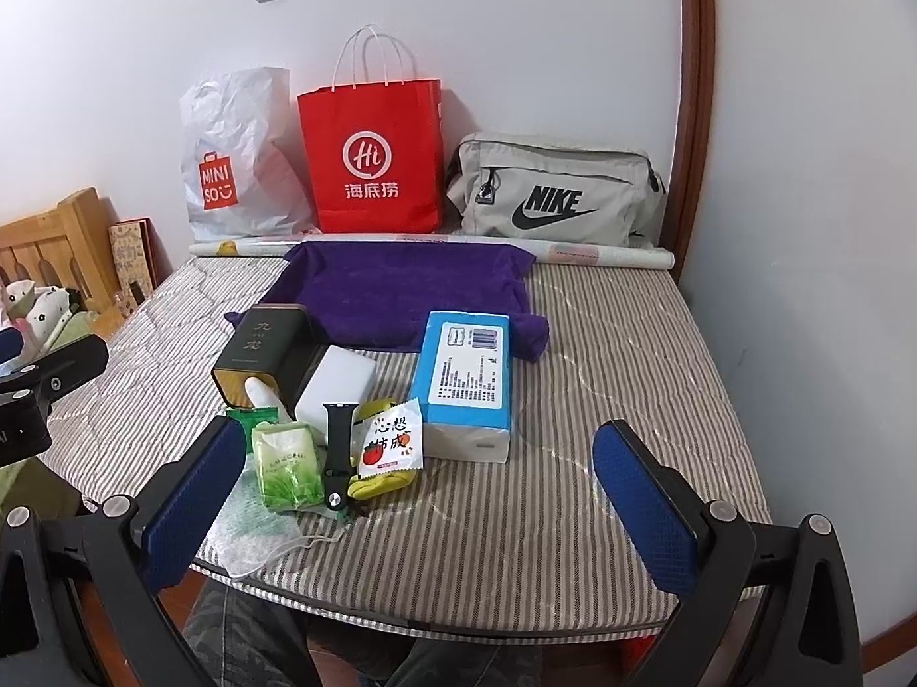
How wide should I open the fingers to get around the blue box?
A. 5 inches B. 3 inches
Answer: B
Estimate how far from the lens the blue box is.
A. 27 inches B. 15 inches
Answer: B
Looking at this photo, what's the depth of the white block?
A. 14 inches B. 28 inches
Answer: A
Straight-line distance, the yellow sock at x=375, y=484 to the white block at x=339, y=391 (inches)? Round it.
Answer: 4 inches.
Say how far the blue box at x=468, y=376 is from the tomato snack packet at x=388, y=443.
A. 2 inches B. 4 inches
Answer: B
